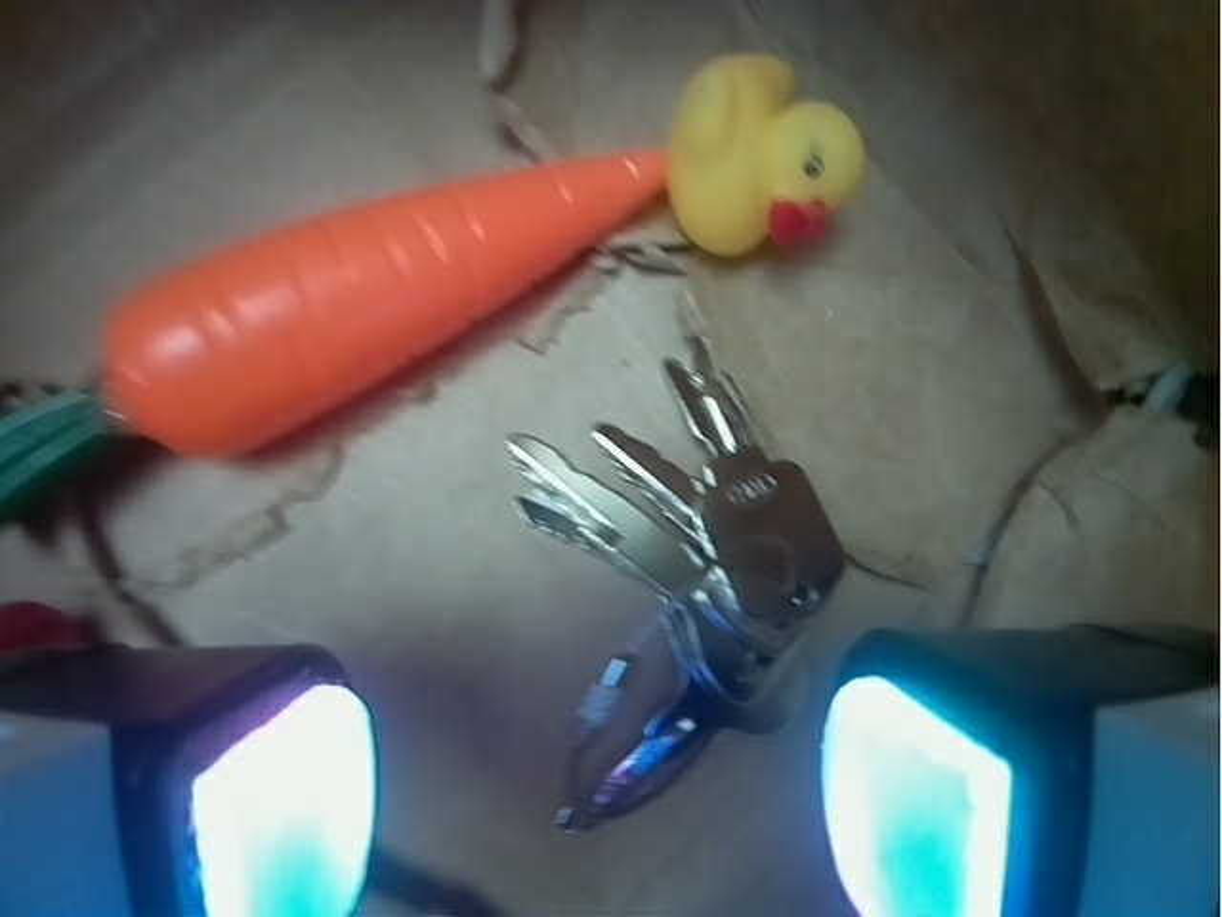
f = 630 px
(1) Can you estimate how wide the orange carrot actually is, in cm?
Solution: 2.4 centimetres
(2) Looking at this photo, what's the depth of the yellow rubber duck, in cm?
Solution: 9.5 centimetres
